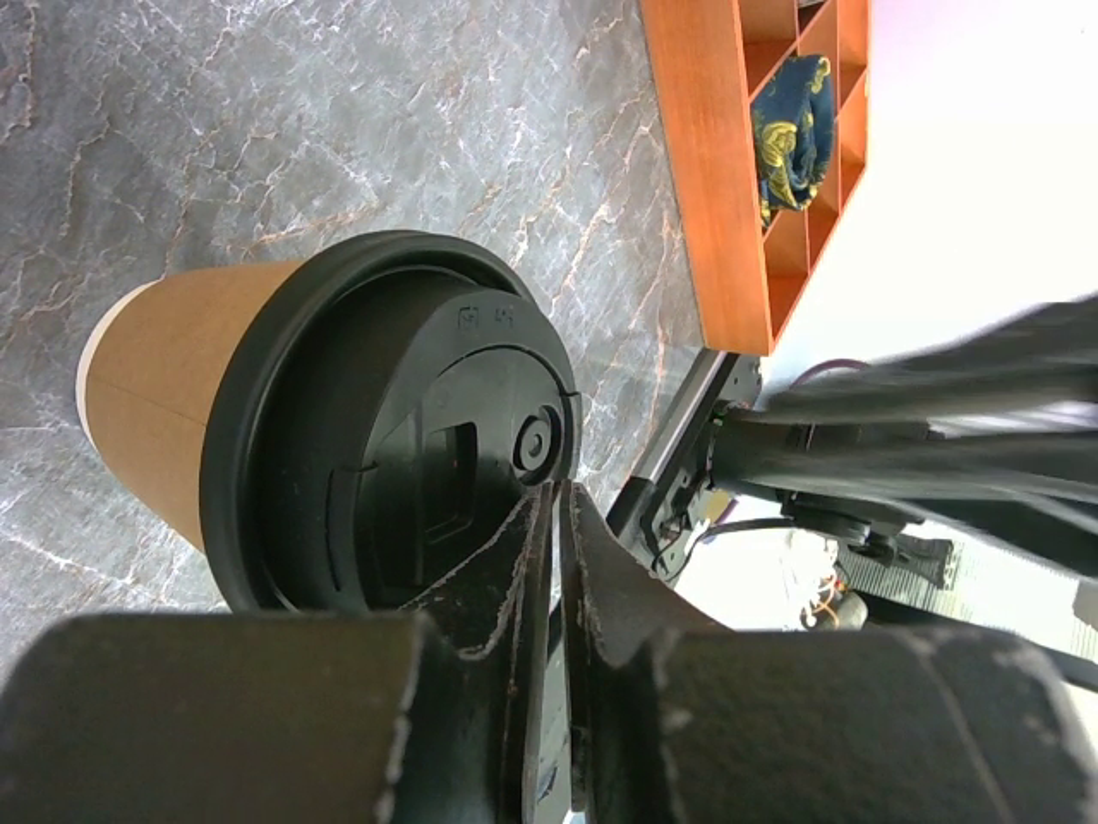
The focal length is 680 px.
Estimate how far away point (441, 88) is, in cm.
24.1
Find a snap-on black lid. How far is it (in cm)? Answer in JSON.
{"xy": [395, 399], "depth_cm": 10.7}
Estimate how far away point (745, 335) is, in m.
0.462
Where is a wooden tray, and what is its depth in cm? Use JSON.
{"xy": [717, 50], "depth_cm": 33.3}
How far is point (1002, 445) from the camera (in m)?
0.098
